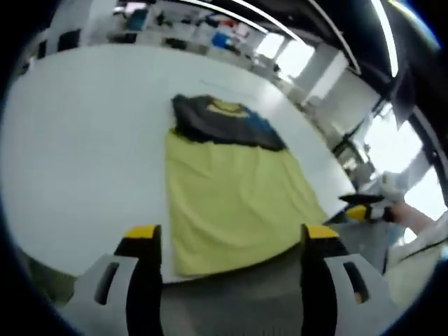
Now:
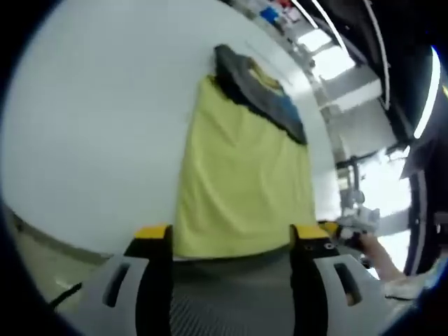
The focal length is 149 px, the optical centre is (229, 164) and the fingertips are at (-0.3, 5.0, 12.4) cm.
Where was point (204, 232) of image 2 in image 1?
[200, 252]
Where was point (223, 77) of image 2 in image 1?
[183, 125]
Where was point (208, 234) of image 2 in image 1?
[204, 253]
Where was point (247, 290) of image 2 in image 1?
[254, 299]
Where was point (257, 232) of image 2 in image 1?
[254, 243]
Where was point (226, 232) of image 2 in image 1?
[222, 249]
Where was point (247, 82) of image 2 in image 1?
[207, 119]
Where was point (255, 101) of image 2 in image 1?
[218, 133]
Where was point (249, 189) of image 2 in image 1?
[235, 208]
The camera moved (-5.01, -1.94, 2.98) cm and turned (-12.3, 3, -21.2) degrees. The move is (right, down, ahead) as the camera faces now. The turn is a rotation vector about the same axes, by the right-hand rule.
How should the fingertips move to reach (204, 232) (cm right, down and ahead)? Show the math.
Same point in image 1: (200, 252)
Lens distortion: too large to triangulate
Depth by eye ≈ 14.5 cm
Right of the camera ≈ -2.7 cm
Down from the camera ≈ 7.3 cm
From the fingertips = (right, down, depth) - fingertips = (-2.7, 7.3, 14.5) - (-0.3, 5.0, 12.4) = (-2.4, 2.3, 2.1) cm
Between the fingers? no
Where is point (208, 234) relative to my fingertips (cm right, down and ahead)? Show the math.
Same point in image 1: (204, 253)
Lens distortion: too large to triangulate
Depth by eye ≈ 14.8 cm
Right of the camera ≈ -2.3 cm
Down from the camera ≈ 7.6 cm
From the fingertips = (right, down, depth) - fingertips = (-2.3, 7.6, 14.8) - (-0.3, 5.0, 12.4) = (-2.0, 2.6, 2.4) cm
Between the fingers? no
